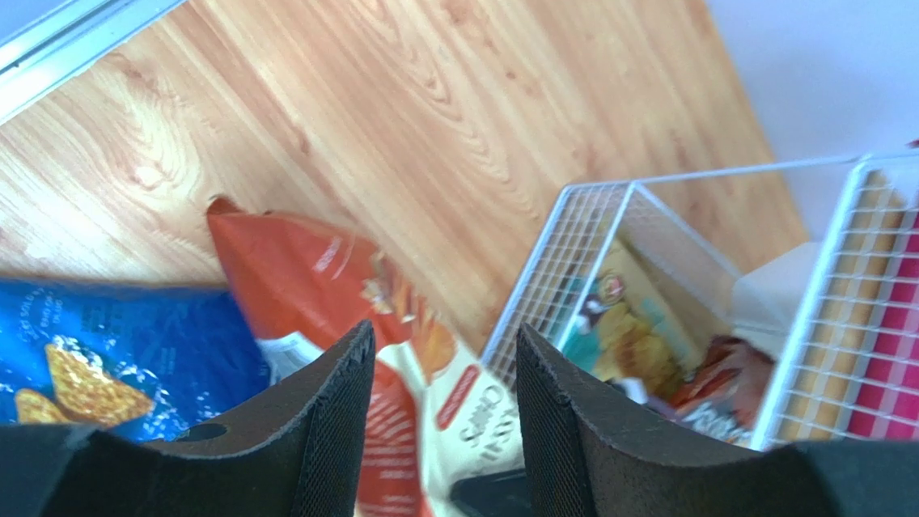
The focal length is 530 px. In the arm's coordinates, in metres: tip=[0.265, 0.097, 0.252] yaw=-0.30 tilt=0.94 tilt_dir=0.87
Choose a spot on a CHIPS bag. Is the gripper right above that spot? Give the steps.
CHIPS bag: at (315, 281)
Where the gripper would land: (318, 292)
Error right in the image ≈ -0.001 m
Error up in the image ≈ 0.005 m
Image right, in the arm's axes = (cos(yaw), sin(yaw)) = (cos(-0.30), sin(-0.30)) = (0.955, -0.296)
Image up, in the arm's axes = (-sin(yaw), cos(yaw)) = (0.296, 0.955)
Move = error right × image right + error up × image up = -0.001 × (0.955, -0.296) + 0.005 × (0.296, 0.955) = (0.001, 0.005) m
Target = tip + move = (0.265, 0.097) + (0.001, 0.005) = (0.266, 0.102) m
Length of the move = √(0.001² + 0.005²) = 0.005 m
Lined up (within 0.02 m)? 0.005 < 0.02, so yes
